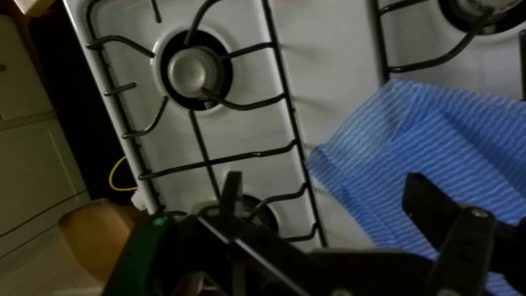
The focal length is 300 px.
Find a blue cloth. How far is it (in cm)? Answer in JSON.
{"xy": [442, 132], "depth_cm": 28.5}
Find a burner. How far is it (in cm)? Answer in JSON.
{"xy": [194, 70], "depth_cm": 37.2}
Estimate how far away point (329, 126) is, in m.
0.349
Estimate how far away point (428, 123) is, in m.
0.288
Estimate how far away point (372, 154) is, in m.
0.323
